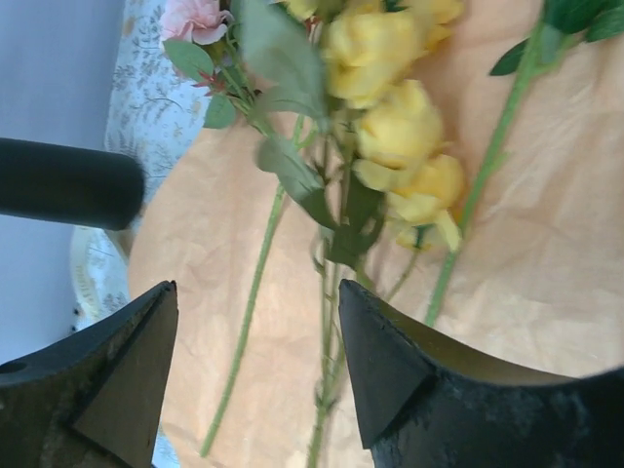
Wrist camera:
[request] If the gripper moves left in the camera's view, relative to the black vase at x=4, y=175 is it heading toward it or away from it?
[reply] toward it
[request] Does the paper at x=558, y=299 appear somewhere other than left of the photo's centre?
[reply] yes
